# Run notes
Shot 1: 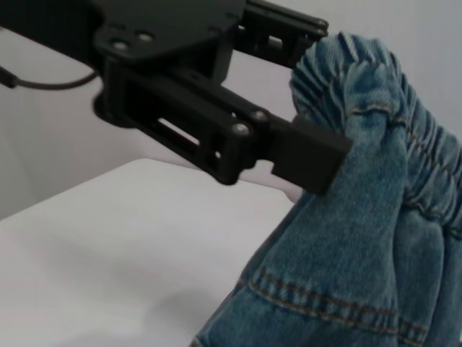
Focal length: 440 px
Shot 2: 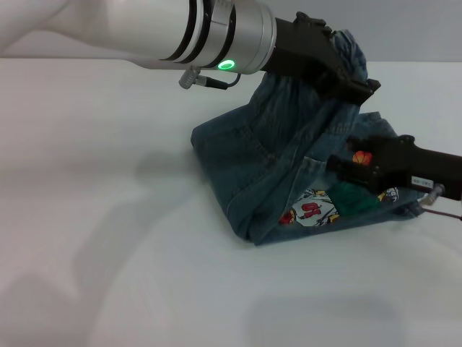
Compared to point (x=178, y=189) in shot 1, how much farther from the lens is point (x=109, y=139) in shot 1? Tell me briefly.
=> Close to 22.0 cm.
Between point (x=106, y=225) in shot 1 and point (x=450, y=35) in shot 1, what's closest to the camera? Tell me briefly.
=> Point (x=450, y=35) in shot 1.
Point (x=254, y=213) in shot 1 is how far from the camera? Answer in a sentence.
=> It's 56.0 cm away.
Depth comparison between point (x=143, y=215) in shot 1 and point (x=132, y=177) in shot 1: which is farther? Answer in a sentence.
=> I'd go with point (x=132, y=177) in shot 1.
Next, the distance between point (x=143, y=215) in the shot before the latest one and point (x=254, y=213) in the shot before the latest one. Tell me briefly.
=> Somewhere around 17.4 cm.
